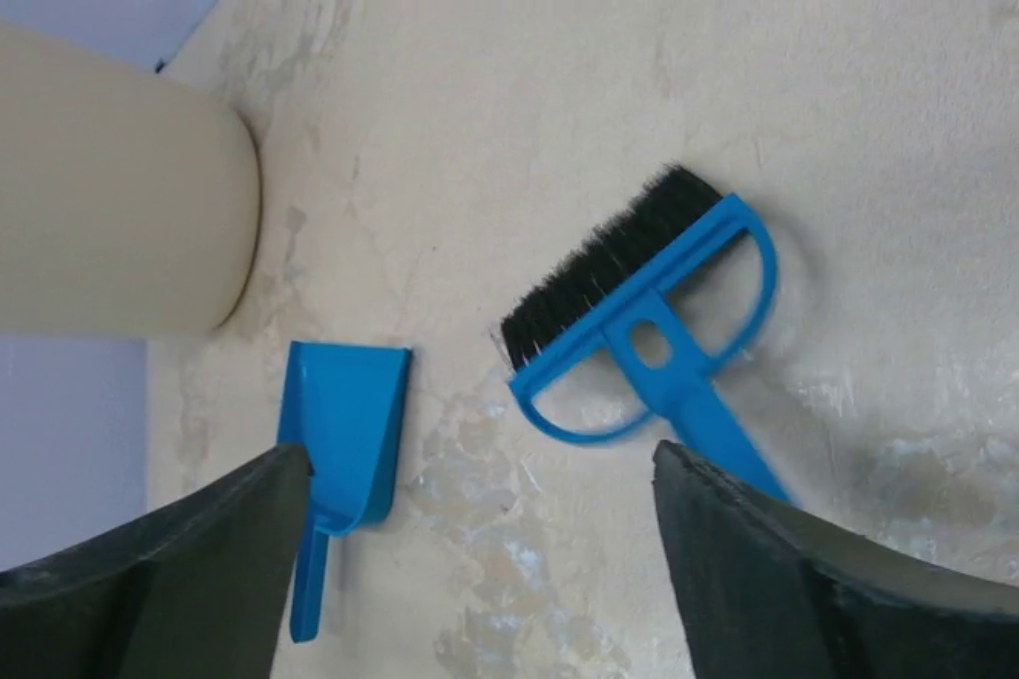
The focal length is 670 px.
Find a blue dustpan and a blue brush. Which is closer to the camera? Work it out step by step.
Blue dustpan: at (348, 379), depth: about 40.9 cm
Blue brush: at (583, 313), depth: about 24.2 cm
Compare the depths: 24.2 < 40.9
Closer to the camera: blue brush
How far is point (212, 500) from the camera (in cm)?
10.6
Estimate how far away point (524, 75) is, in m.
0.315
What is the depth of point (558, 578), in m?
0.291
